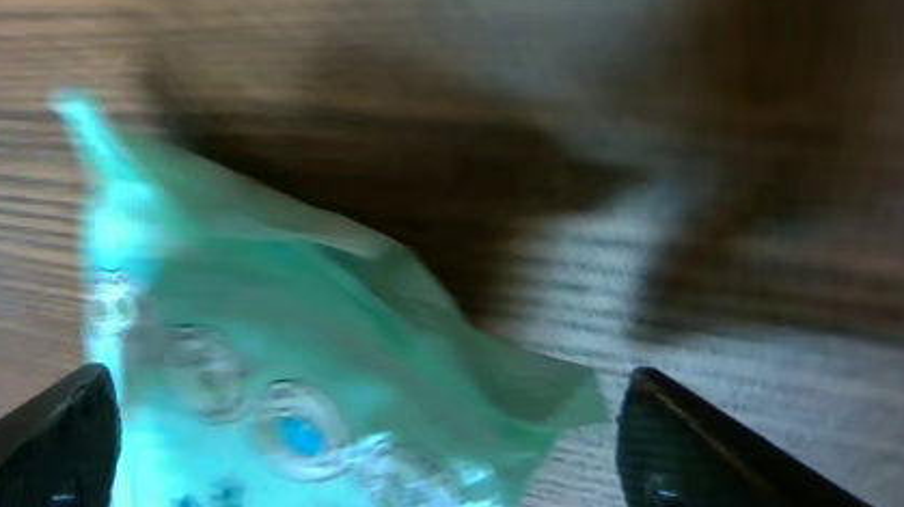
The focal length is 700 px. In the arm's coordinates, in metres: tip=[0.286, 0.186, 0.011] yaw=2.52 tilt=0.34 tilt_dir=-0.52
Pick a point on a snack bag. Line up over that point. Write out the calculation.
Snack bag: at (344, 421)
Spot straight below the gripper: (363, 407)
Offset right in the image ≈ -0.001 m
Offset up in the image ≈ 0.002 m
Image right, in the arm's axes = (cos(yaw), sin(yaw)) = (cos(2.52), sin(2.52)) = (-0.813, 0.582)
Image up, in the arm's axes = (-sin(yaw), cos(yaw)) = (-0.582, -0.813)
Move = offset right · image right + offset up · image up = -0.001 · (-0.813, 0.582) + 0.002 · (-0.582, -0.813) = (0.000, -0.002) m
Goal = tip + move = (0.286, 0.186) + (0.000, -0.002) = (0.286, 0.184) m
Length of the move = √(0.000² + (-0.002)²) = 0.002 m
Lined up before the move (within 0.02 m)? 0.002 < 0.02, so yes
